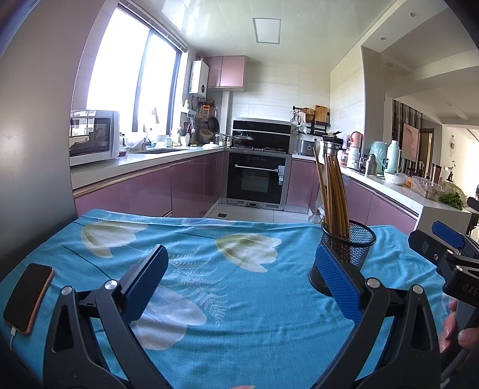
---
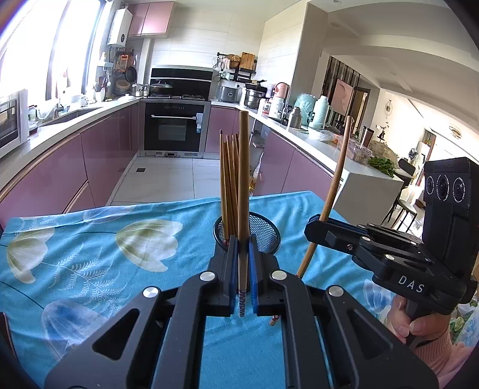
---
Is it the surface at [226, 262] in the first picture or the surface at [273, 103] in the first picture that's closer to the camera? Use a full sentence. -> Between the surface at [226, 262] in the first picture and the surface at [273, 103] in the first picture, the one that comes first in depth is the surface at [226, 262] in the first picture.
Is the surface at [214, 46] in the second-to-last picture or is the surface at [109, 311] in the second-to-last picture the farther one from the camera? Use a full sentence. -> Between the surface at [214, 46] in the second-to-last picture and the surface at [109, 311] in the second-to-last picture, the one lying at greater depth is the surface at [214, 46] in the second-to-last picture.
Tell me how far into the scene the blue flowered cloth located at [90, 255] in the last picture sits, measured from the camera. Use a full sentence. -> Looking through the camera, the blue flowered cloth located at [90, 255] in the last picture is about 9.0 in away.
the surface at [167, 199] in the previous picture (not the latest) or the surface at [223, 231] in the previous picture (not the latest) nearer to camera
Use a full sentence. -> Comparing the surface at [167, 199] in the previous picture (not the latest) and the surface at [223, 231] in the previous picture (not the latest), the smaller distance from the camera belongs to the surface at [223, 231] in the previous picture (not the latest).
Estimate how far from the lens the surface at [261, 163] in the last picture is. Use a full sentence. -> The depth of the surface at [261, 163] in the last picture is 58.7 in.
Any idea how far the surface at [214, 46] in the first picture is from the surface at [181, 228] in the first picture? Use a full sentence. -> As the crow flies, the surface at [214, 46] in the first picture to the surface at [181, 228] in the first picture is 106.6 in.
